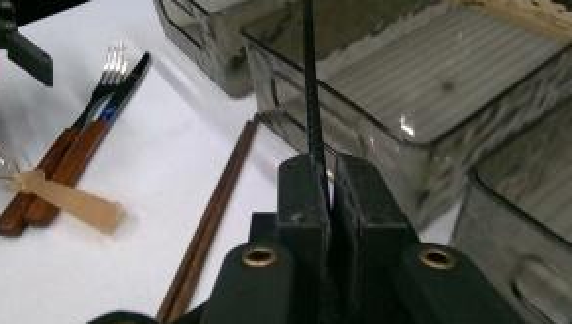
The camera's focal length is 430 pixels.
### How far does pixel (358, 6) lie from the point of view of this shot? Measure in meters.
0.331 meters

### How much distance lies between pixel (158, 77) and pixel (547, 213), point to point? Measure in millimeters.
319 millimeters

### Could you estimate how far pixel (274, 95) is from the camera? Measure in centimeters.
28.1 centimeters

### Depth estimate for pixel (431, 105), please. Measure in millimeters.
317 millimeters

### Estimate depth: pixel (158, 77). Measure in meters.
0.387 meters

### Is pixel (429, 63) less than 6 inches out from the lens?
no

